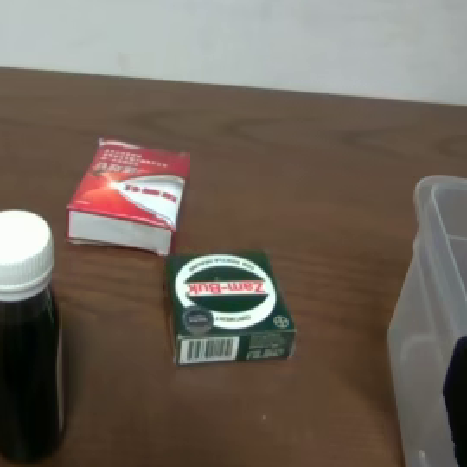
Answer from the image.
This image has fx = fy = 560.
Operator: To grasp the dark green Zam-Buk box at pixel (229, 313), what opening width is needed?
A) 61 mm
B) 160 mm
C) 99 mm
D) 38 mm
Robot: A) 61 mm
